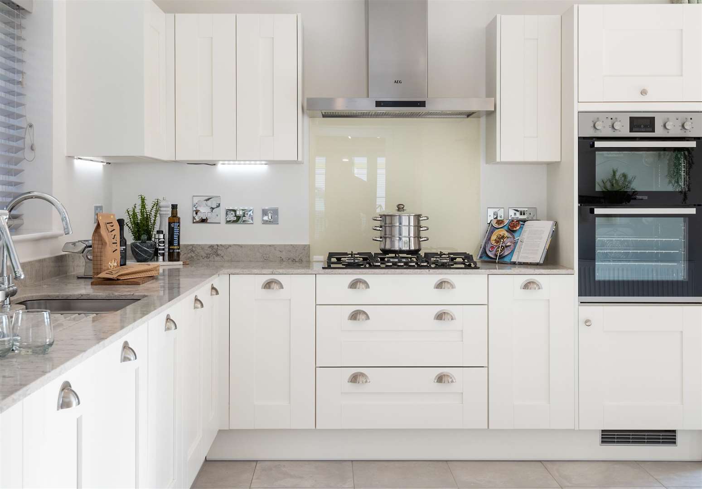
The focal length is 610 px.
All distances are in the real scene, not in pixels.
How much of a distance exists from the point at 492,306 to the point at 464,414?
538mm

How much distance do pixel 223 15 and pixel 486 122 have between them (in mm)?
1539

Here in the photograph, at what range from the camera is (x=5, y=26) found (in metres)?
2.66

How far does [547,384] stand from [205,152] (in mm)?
2077

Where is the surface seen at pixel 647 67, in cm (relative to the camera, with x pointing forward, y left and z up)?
(296, -144, 86)

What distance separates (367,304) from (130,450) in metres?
1.47

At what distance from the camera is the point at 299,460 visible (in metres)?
3.02

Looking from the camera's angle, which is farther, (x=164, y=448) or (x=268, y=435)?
(x=268, y=435)

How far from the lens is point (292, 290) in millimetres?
2924

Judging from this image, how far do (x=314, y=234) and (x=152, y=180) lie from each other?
0.99 m

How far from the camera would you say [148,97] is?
9.52ft

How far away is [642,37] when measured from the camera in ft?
9.70

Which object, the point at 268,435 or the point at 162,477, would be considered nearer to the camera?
the point at 162,477

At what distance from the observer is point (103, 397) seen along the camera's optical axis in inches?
56.3

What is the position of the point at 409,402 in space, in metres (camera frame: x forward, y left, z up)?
(2.93, -0.28, -0.76)

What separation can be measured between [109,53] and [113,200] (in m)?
0.96

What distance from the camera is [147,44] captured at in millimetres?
2871

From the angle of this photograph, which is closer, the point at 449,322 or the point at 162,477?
the point at 162,477

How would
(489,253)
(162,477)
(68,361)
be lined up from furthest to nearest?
(489,253) > (162,477) > (68,361)

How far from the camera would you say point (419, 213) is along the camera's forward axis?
355 centimetres

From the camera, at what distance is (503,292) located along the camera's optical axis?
2.92 m

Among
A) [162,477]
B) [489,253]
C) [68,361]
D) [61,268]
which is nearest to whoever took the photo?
[68,361]

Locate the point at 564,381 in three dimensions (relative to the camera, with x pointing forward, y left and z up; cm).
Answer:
(294, -103, -66)
